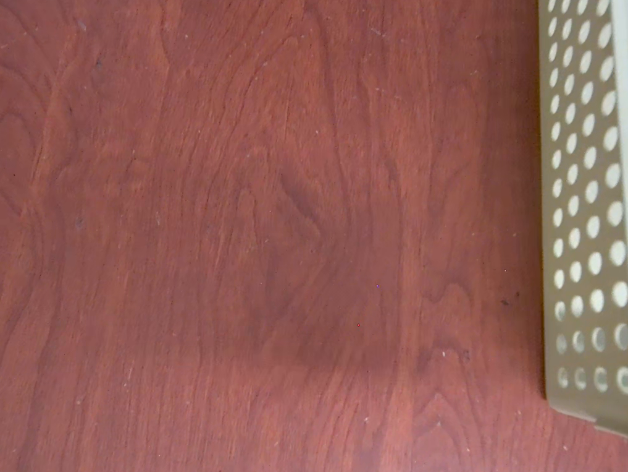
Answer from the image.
The distance between the camera and the point at (524, 157) comes out to 23.8 cm.
The distance from the camera to the point at (548, 177) is 22.0 cm.
Ranking the point at (209, 357) and the point at (222, 101) by depth, the farther comes out as the point at (222, 101).
The point at (181, 324) lies at roughly 22.8 cm from the camera.
The distance of the point at (133, 348) from the point at (222, 101) is about 14.2 cm.
The point at (579, 27) sits 19.9 cm from the camera.
The point at (133, 348) is at a depth of 22.6 cm.
distance from the point at (548, 177) to the point at (524, 157) is roughly 2.3 cm
